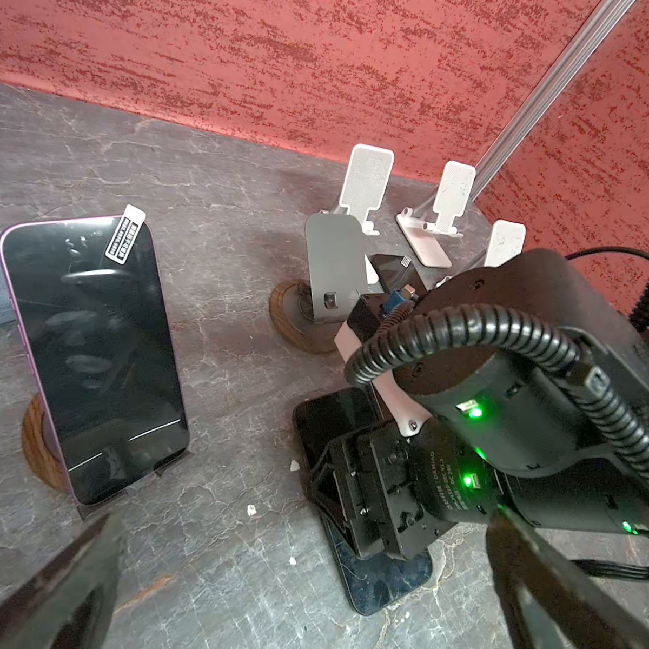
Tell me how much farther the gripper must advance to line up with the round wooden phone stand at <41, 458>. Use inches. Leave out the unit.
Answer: 4.3
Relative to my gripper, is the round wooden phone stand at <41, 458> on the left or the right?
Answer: left
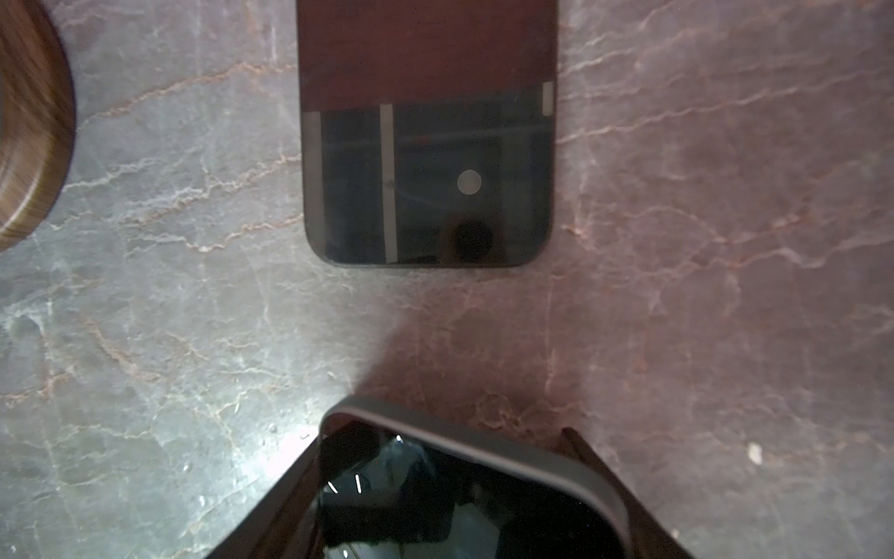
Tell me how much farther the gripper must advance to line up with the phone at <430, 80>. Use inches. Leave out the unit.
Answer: 1.6
